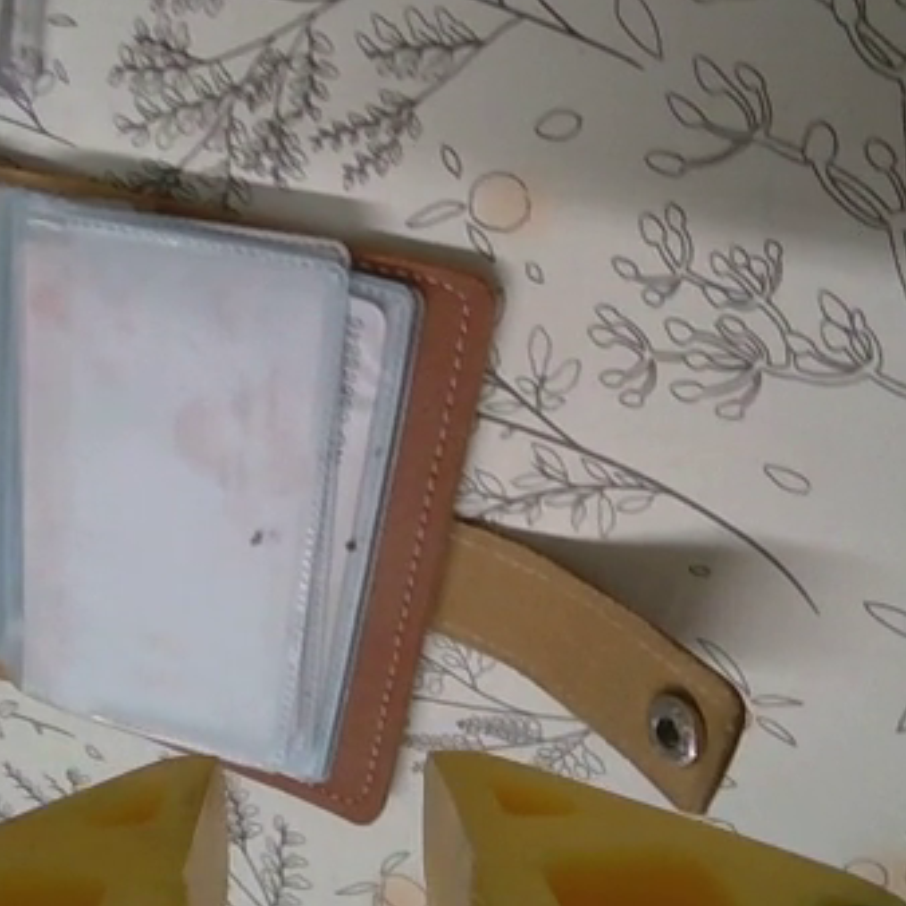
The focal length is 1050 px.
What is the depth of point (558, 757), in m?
0.181
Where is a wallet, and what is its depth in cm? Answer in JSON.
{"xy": [76, 440], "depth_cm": 18.0}
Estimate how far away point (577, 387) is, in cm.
16.1
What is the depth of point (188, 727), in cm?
19.2
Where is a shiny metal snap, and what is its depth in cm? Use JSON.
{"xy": [676, 725], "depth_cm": 14.8}
